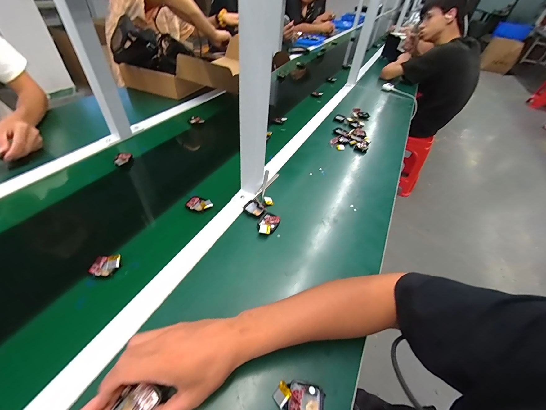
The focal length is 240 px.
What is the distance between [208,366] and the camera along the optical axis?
9.79 inches

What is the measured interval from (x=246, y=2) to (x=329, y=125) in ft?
1.821

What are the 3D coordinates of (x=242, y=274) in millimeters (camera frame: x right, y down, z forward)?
(-55, 122, 416)

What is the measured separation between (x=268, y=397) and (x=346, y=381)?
0.104 meters

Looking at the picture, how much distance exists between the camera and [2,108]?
72.7cm

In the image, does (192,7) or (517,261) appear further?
(517,261)

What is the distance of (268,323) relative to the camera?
0.288 metres

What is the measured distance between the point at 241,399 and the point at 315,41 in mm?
1933

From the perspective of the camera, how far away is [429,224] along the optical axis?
1.517 metres

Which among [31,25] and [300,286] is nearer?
[300,286]

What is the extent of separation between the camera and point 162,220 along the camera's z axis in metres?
0.470

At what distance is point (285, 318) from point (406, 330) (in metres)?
0.153

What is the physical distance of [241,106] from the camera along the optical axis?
423mm

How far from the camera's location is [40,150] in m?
0.594

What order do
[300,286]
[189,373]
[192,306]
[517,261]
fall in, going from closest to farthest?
[189,373], [192,306], [300,286], [517,261]

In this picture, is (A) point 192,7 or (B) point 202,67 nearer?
(B) point 202,67

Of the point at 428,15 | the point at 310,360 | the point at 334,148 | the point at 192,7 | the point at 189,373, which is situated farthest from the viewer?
the point at 428,15

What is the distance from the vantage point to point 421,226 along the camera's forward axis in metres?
1.511

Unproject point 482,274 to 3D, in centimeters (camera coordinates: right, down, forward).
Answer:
(115.9, 38.3, 130.2)

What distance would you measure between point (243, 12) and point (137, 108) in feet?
2.491

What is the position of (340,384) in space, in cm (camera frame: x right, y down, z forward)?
(8.9, 23.6, 31.1)

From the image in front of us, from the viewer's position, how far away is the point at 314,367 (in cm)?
32.2

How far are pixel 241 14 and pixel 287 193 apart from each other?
0.339m
